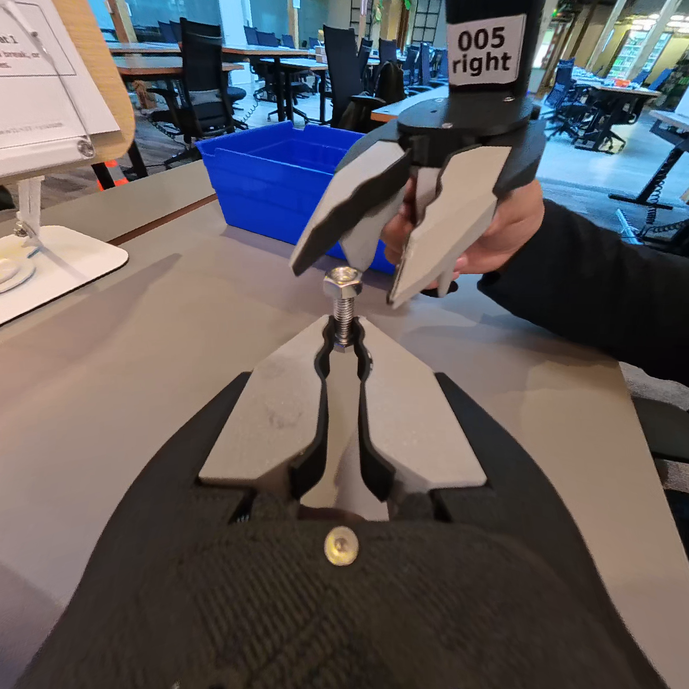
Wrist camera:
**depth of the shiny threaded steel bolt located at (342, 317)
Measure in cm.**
approximately 13.0 cm

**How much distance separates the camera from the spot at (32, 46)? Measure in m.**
approximately 0.222 m

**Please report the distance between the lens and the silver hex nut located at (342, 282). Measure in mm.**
approximately 121 mm

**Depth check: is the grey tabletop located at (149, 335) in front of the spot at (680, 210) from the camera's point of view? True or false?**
true

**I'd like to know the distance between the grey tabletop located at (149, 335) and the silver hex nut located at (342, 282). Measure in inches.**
approximately 9.1 in

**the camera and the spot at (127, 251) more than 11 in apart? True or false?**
true

